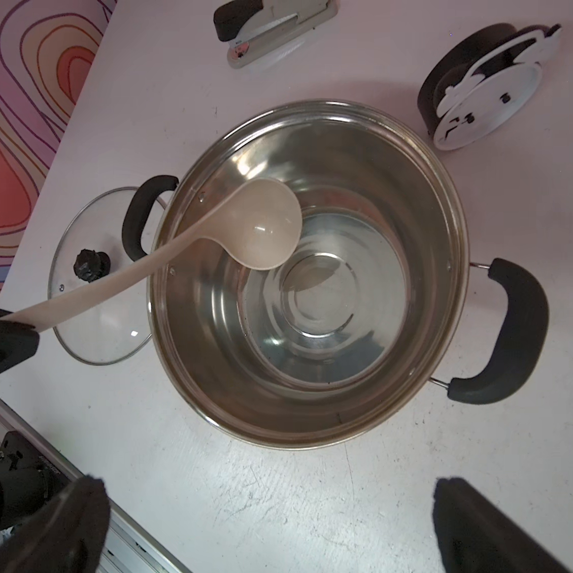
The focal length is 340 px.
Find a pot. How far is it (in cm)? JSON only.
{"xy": [298, 351], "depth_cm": 37.9}
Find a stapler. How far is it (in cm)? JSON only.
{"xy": [257, 26], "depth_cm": 43.0}
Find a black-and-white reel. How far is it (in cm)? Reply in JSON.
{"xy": [483, 79], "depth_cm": 26.2}
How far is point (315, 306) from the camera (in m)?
0.380
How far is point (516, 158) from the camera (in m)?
0.325
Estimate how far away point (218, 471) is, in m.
0.387
